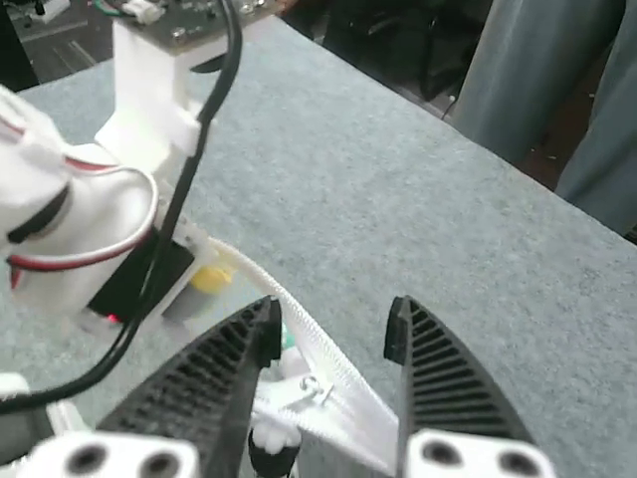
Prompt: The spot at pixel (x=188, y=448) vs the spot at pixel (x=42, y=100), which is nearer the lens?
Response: spot at pixel (x=188, y=448)

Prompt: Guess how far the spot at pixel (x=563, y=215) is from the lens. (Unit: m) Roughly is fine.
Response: 0.45

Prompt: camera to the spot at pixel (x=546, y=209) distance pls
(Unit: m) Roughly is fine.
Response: 0.46

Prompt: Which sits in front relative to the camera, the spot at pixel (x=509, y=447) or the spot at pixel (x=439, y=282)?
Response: spot at pixel (x=509, y=447)

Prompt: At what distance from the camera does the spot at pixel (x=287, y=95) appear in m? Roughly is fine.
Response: 0.56

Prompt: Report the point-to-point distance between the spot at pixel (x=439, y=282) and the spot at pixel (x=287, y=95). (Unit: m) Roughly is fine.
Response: 0.30

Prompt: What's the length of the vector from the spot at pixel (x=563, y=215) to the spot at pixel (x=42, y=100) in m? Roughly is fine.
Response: 0.59

